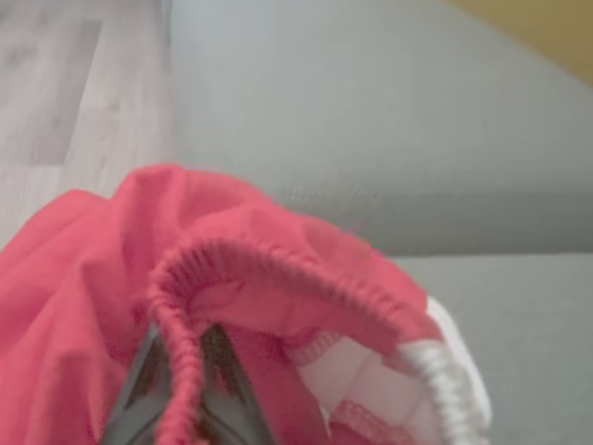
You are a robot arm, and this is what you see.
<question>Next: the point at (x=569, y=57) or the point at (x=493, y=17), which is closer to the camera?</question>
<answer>the point at (x=569, y=57)</answer>
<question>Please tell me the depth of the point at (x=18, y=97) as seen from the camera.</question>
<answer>~127.5 centimetres</answer>
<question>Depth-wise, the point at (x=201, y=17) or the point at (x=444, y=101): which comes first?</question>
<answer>the point at (x=444, y=101)</answer>
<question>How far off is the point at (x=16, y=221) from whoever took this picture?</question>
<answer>~86.4 centimetres</answer>
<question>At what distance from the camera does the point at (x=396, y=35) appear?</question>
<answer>~77.6 centimetres</answer>
